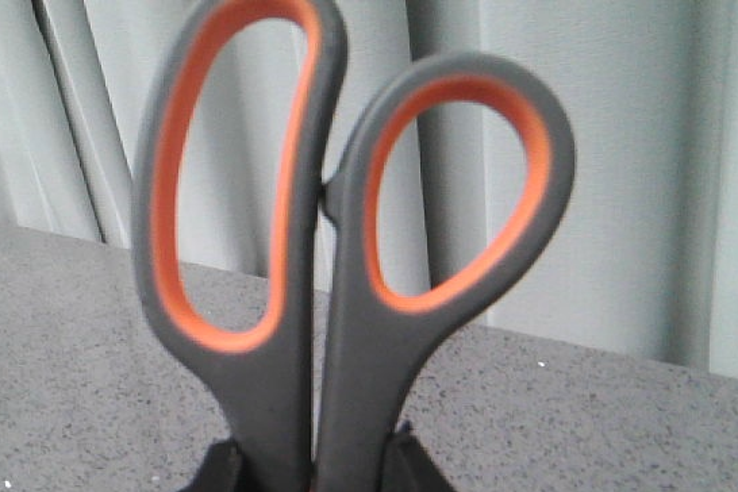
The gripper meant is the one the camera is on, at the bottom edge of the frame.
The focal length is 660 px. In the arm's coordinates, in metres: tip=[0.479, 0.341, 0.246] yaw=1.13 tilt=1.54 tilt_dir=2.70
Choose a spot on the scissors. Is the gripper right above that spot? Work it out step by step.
Scissors: pixel (352, 318)
Going straight down, the gripper lands at: (319, 490)
Offset right in the image ≈ 0.010 m
Offset up in the image ≈ 0.012 m
Image right, in the arm's axes = (cos(yaw), sin(yaw)) = (cos(1.13), sin(1.13)) = (0.427, 0.904)
Image up, in the arm's axes = (-sin(yaw), cos(yaw)) = (-0.904, 0.427)
Move = offset right × image right + offset up × image up = 0.010 × (0.427, 0.904) + 0.012 × (-0.904, 0.427) = (-0.007, 0.014) m
Goal = tip + move = (0.479, 0.341) + (-0.007, 0.014) = (0.472, 0.355) m
Distance to move = √((-0.007)² + 0.014²) = 0.016 m
Lined up (within 0.02 m)? 0.016 < 0.02, so yes
